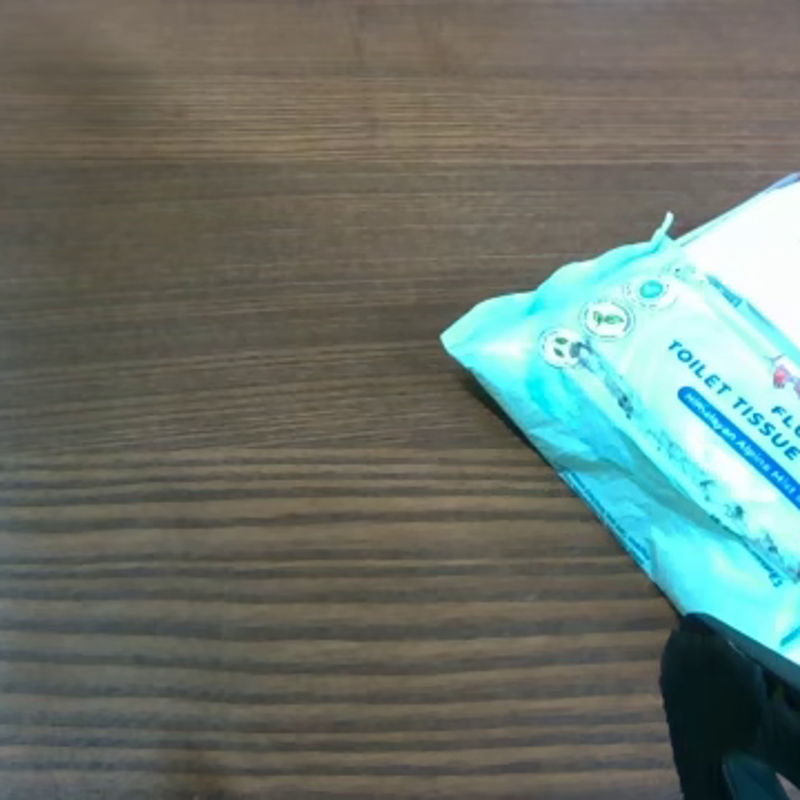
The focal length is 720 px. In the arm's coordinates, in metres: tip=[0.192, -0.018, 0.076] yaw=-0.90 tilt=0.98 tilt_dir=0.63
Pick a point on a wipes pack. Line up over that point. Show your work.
Wipes pack: at (776, 512)
Going straight down, the gripper lands at: (267, 728)
Offset right in the picture ~ 0.121 m
Offset up in the picture ~ 0.047 m
Picture right, in the arm's axes = (cos(yaw), sin(yaw)) = (cos(-0.90), sin(-0.90)) = (0.622, -0.783)
Picture up, in the arm's axes = (-sin(yaw), cos(yaw)) = (0.783, 0.622)
Move = offset right * picture right + offset up * picture up = 0.121 * (0.622, -0.783) + 0.047 * (0.783, 0.622) = (0.112, -0.066) m
New position = tip + move = (0.192, -0.018) + (0.112, -0.066) = (0.304, -0.084) m
Distance to move = sqrt(0.112**2 + (-0.066)**2) = 0.130 m
Lined up before moving (within 0.02 m)? 0.130 >= 0.02, so no
